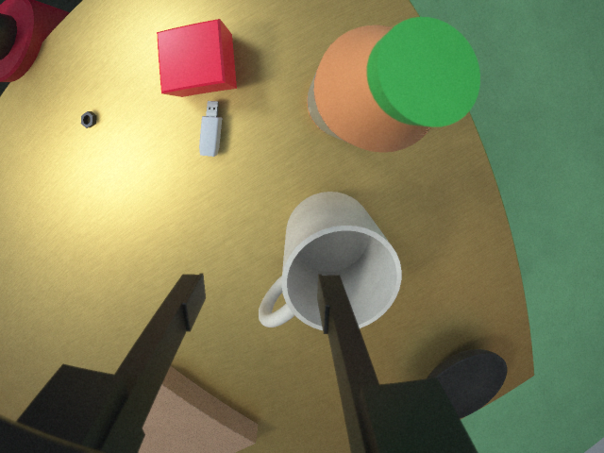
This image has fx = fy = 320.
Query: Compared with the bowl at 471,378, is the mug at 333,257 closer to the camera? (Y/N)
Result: Y.
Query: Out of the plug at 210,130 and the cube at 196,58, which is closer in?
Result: cube
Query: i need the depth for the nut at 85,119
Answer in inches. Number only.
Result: 9
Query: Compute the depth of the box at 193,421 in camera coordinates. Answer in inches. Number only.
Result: 12
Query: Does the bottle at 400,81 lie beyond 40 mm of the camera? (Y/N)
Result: Y.
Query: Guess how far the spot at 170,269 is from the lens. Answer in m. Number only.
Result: 0.27
